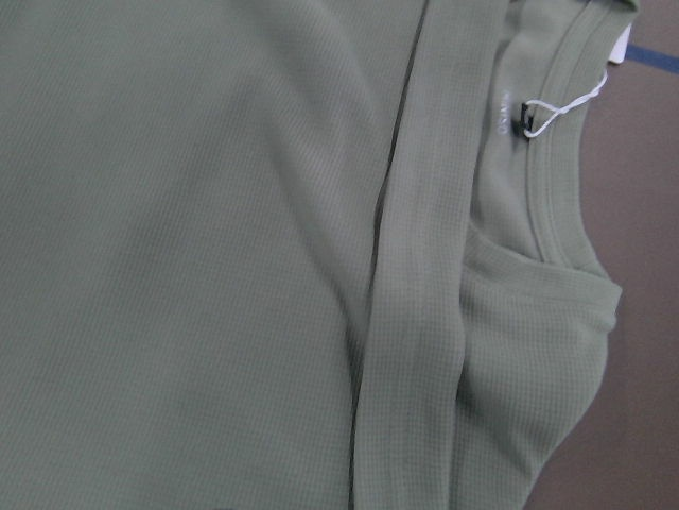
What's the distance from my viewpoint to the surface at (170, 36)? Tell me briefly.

The surface at (170, 36) sits about 0.247 metres away.

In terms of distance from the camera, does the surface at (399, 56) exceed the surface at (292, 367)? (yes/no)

Yes.

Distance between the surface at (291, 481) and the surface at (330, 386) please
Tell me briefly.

Best guess: 0.041 metres.

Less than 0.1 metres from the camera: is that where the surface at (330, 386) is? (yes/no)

No.

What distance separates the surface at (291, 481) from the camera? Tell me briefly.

Around 0.202 metres.

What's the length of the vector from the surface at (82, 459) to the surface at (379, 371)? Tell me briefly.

Roughly 0.127 metres.

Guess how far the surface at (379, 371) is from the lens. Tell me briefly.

I'd estimate 0.215 metres.

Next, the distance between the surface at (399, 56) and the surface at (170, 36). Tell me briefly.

Around 0.117 metres, point to point.

